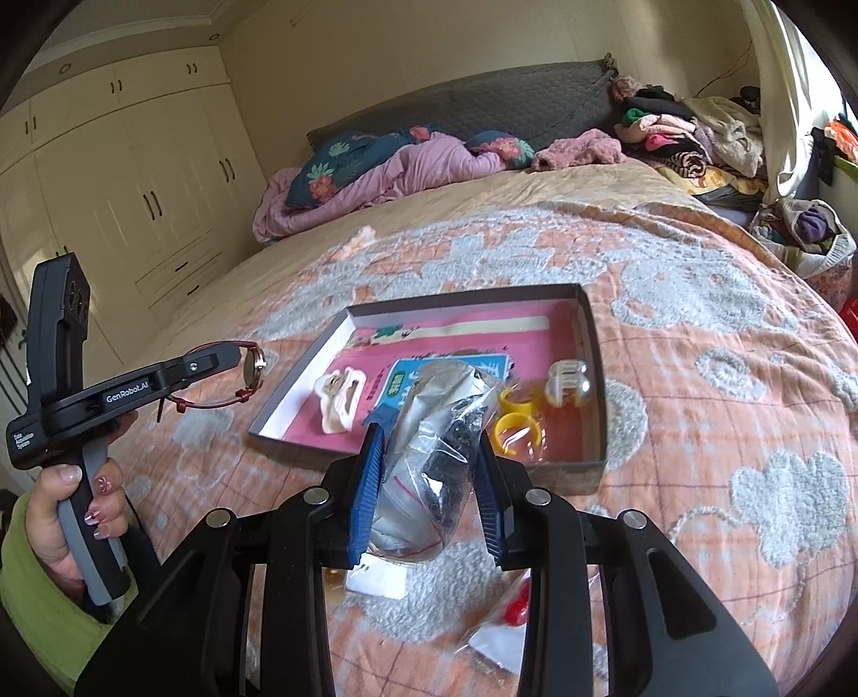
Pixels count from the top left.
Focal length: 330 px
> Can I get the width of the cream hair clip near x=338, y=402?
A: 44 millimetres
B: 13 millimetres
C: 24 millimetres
A
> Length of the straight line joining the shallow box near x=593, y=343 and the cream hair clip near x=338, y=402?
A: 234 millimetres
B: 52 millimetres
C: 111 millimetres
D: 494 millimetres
A
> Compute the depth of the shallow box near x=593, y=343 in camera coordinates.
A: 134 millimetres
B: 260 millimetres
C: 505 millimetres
B
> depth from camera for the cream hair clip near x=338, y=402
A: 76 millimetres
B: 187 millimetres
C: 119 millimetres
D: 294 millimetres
D
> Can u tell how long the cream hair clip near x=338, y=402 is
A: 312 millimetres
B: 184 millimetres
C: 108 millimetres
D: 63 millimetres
D
